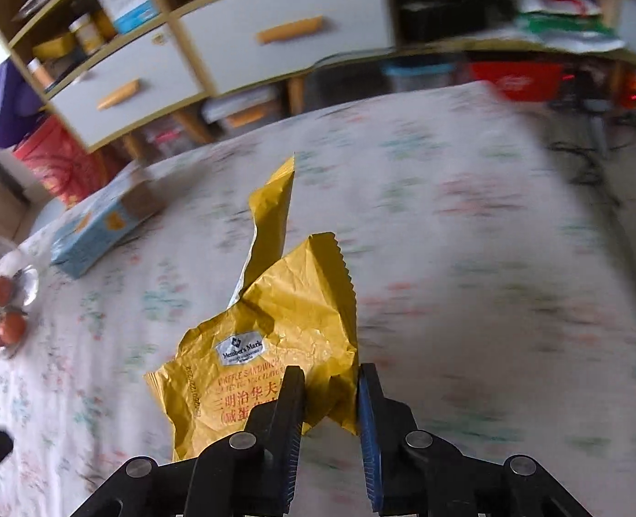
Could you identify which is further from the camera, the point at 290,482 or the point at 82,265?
the point at 82,265

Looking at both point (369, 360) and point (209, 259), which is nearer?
point (369, 360)

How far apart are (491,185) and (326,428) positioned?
0.20 metres

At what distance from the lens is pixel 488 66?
0.54 meters

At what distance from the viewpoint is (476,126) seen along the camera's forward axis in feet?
0.79

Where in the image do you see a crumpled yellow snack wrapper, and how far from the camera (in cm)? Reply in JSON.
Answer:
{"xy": [279, 336], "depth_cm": 12.0}

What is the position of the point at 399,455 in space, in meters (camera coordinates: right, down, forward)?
(0.021, 0.050, 0.068)

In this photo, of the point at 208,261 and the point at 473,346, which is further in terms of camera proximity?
the point at 208,261

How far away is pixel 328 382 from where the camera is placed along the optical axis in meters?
0.10

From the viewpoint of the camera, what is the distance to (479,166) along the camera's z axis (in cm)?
21.7

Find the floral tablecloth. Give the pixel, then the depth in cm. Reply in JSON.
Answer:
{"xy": [467, 249], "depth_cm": 18.7}

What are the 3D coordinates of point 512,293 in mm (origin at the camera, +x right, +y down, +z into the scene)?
(117, 20, 165)

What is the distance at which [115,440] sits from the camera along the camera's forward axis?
0.18 m

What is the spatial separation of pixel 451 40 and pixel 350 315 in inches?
25.06

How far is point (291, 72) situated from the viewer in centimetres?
57.7

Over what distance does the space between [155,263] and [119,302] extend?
0.05 metres

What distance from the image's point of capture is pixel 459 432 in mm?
136

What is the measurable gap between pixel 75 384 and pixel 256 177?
25.5 centimetres

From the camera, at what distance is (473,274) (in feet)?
0.58
